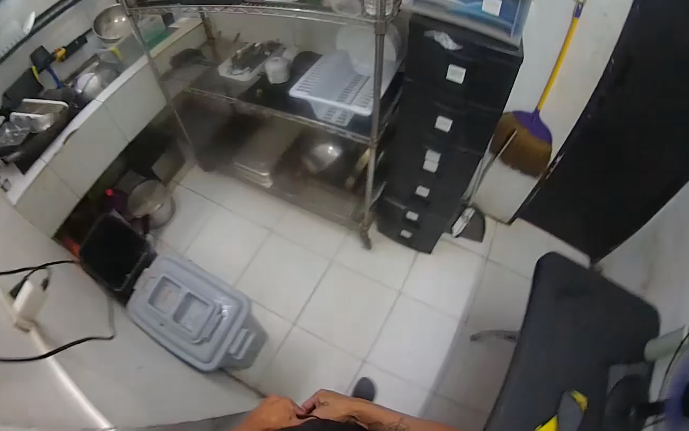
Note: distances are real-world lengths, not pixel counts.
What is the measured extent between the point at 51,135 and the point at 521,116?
210.4 cm

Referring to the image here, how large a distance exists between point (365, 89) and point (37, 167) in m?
1.447

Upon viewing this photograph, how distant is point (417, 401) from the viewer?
1.340 meters

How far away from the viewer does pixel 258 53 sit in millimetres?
1387

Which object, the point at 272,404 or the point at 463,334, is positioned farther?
the point at 463,334

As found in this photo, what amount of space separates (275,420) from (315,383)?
104.7 cm

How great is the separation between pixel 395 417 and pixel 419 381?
40.94 inches

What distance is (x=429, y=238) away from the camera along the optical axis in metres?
1.581

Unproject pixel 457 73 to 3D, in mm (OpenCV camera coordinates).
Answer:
(341, -404, 848)

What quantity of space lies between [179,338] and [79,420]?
2.598ft

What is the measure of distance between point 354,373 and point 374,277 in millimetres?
495

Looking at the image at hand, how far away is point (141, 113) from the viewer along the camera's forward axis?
4.531 ft

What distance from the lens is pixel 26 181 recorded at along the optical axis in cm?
87.2

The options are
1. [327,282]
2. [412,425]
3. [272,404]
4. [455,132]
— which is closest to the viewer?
[412,425]

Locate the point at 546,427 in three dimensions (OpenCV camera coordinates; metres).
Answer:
(0.655, 0.640, 0.703)

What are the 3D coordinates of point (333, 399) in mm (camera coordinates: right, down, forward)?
(-10, 355, 562)

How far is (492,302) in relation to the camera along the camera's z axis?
145.6 centimetres

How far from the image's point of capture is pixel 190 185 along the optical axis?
181.9cm

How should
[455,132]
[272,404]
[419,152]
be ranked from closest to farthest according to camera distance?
[272,404], [455,132], [419,152]

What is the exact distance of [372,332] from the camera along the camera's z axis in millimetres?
1536

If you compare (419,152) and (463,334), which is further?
(463,334)

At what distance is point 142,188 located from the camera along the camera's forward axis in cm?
170.3

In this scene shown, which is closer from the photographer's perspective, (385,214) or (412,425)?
(412,425)
